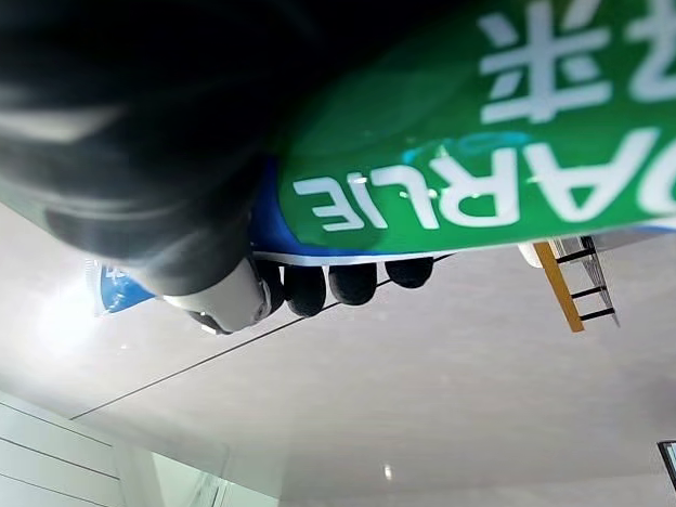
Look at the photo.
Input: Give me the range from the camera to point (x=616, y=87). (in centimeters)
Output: 5.7 centimeters
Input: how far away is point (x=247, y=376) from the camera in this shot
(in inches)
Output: 33.2 inches
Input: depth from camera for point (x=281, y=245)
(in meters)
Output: 0.089 meters
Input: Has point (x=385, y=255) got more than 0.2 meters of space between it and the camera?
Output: No
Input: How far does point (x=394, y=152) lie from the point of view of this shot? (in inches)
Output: 2.6 inches
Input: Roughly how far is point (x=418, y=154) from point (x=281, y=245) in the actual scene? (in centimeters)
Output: 4.1 centimeters
